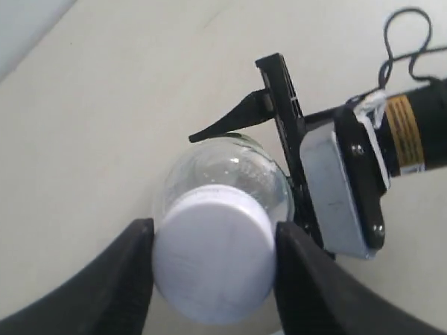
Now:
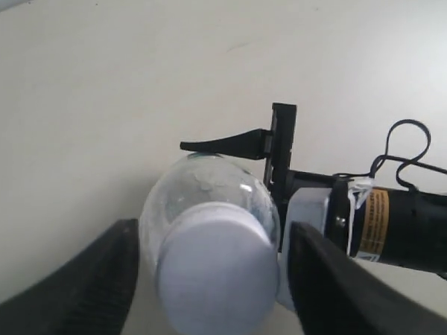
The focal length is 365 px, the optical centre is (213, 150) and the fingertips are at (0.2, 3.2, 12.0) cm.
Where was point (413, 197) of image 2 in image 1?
[436, 89]
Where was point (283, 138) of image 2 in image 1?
[279, 90]
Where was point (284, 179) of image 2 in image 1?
[296, 128]
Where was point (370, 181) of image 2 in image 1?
[380, 93]
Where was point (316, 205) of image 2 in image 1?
[325, 144]
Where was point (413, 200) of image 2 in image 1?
[437, 92]
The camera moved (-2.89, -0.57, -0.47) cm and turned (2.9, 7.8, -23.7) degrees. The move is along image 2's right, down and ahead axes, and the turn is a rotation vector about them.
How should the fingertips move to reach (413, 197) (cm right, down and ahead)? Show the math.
In image 1: (436, 89)
Lens distortion: small
Without the rotation = (436, 89) rotated by (-2.9, -7.8, 23.7) degrees = (375, 189)
Shift in x = 375 - 413 = -38 px
Pixels from centre = 375 - 213 = 162 px
Depth = (focal length * move right - pixels from centre * move ahead) / shift = (365 * (-2.89) - 162 * (-0.47)) / (-38) = (-1054.85 - (-76.14)) / (-38) = -978.71 / (-38) = 25.8 cm
Right of the camera ~ 13.9 cm
Down from the camera ~ 3.3 cm
Offset = (right, down, depth) - fingertips = (13.9, 3.3, 25.8) - (0.2, 3.2, 12.0) = (13.7, 0.1, 13.8) cm
Is that point where the fingertips would close? no
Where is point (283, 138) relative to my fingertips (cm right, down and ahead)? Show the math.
In image 1: (279, 90)
Lens distortion: small
Without the rotation = (279, 90) rotated by (-2.9, -7.8, 23.7) degrees = (244, 130)
Shift in x = 244 - 283 = -39 px
Pixels from centre = 244 - 213 = 31 px
Depth = (focal length * move right - pixels from centre * move ahead) / shift = (365 * (-2.89) - 31 * (-0.47)) / (-39) = (-1054.85 - (-14.57)) / (-39) = -1040.28 / (-39) = 26.7 cm
Right of the camera = (x - centre x) * depth / focal length = (283 - 213) * 26.7 / 365 = 5.1 cm
Down from the camera = (y - centre y) * depth / focal length = (138 - 150) * 26.7 / 365 = -0.9 cm
Offset = (right, down, depth) - fingertips = (5.1, -0.9, 26.7) - (0.2, 3.2, 12.0) = (4.9, -4.1, 14.7) cm
Is that point where the fingertips would close? no
